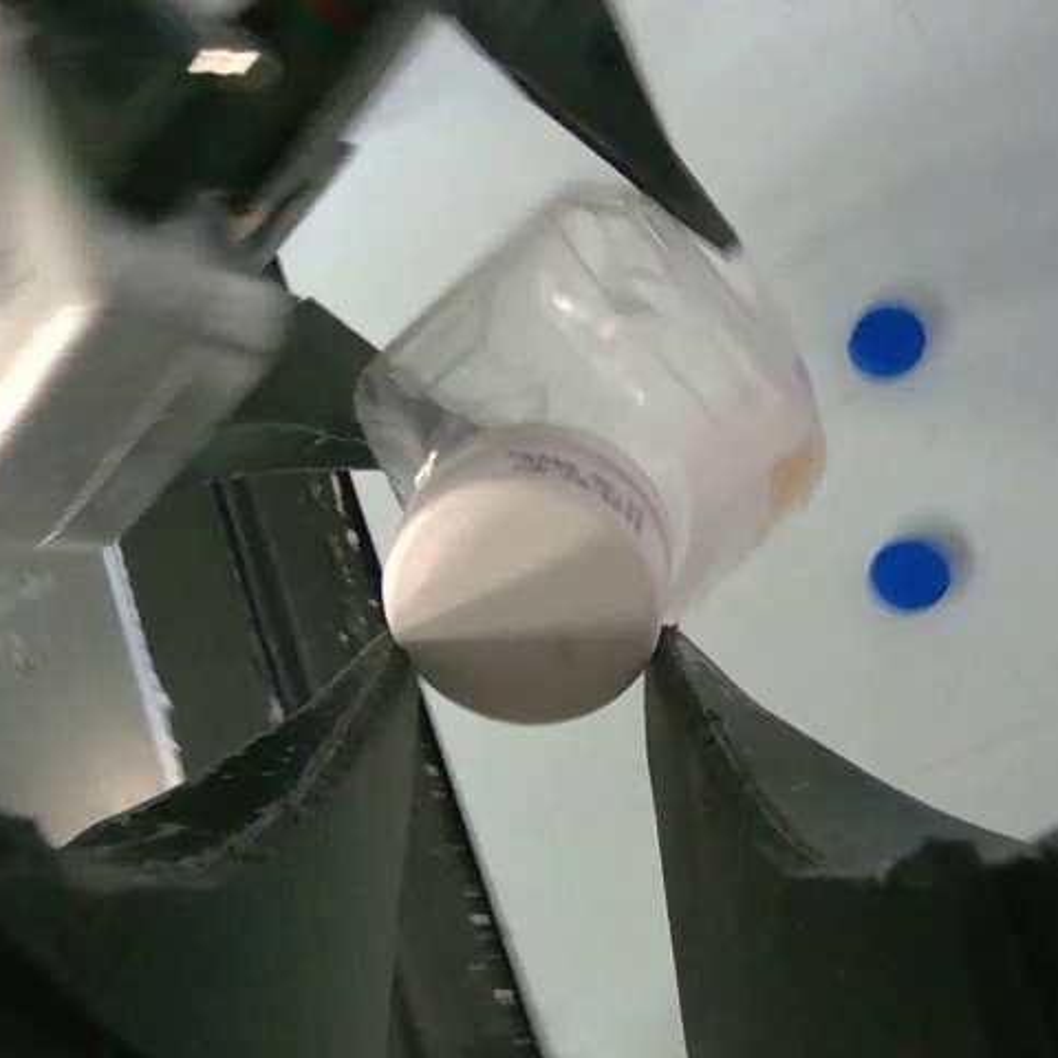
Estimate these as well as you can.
Q: Looking at this photo's reflection in a mirror, which side of the picture is the blue cap near <913, 574> on, left or right?
A: left
Q: Of the two ends of the x-interval covering the blue cap near <913, 574> and the white cap near <523, 571>, which, right or left, is set by the blue cap near <913, 574>?
A: right
Q: Assuming the bottle near <523, 446> and the blue cap near <913, 574> were identical in real size, which would cover fewer pixels, the blue cap near <913, 574> or the bottle near <523, 446>?
A: the blue cap
Q: Towing the blue cap near <913, 574> and the bottle near <523, 446> away from the lens together, is the blue cap near <913, 574> the trailing one?
A: no
